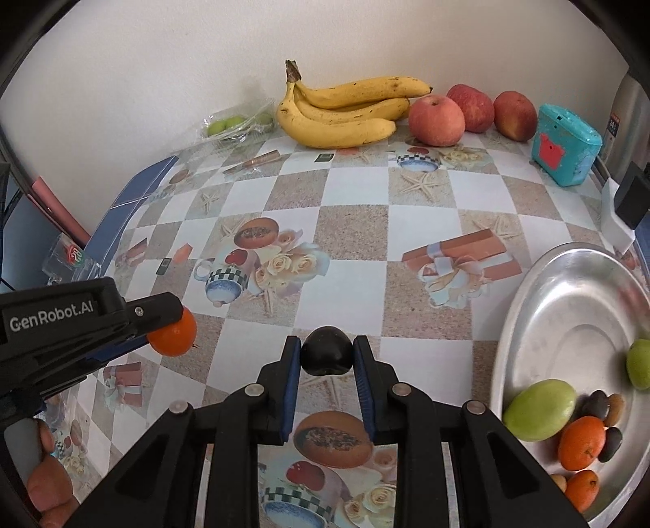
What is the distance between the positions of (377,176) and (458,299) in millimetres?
151

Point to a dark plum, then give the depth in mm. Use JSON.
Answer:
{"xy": [326, 355], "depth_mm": 108}

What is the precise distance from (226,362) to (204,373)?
0.025 meters

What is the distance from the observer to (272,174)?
11.46 inches

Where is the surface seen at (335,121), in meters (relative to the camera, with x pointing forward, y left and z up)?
(0.285, -0.015, 0.210)

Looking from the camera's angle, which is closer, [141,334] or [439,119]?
[141,334]

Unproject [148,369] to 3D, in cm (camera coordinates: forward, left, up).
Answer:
(19.6, 17.8, -9.1)

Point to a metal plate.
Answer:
(569, 308)

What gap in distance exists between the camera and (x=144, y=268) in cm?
27.5

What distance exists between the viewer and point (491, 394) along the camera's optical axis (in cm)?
10.0

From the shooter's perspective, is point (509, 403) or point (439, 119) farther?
point (439, 119)

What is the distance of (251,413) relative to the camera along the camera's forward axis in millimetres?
68

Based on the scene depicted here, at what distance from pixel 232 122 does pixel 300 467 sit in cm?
50.3

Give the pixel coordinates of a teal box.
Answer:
(565, 144)

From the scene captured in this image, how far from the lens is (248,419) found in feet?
0.206

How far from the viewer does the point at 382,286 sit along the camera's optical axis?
7.20 inches

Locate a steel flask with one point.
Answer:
[629,122]

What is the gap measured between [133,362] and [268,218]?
22.2cm

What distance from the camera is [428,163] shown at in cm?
23.7

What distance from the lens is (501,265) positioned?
16.3 centimetres

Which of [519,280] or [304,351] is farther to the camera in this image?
[519,280]
